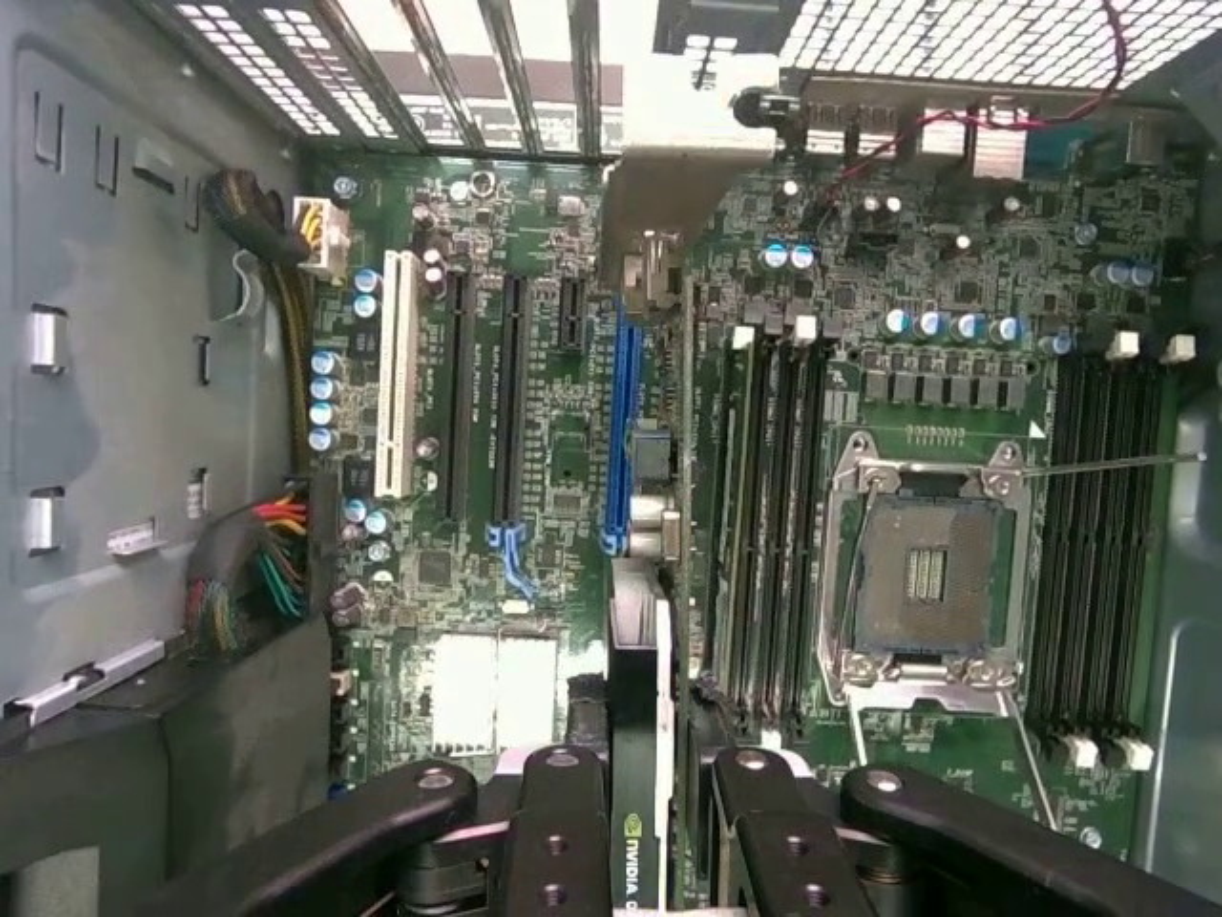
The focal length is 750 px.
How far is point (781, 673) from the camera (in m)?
0.28
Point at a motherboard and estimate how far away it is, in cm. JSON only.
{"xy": [905, 354], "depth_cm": 27.5}
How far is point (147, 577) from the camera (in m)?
0.20
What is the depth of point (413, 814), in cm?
9.0
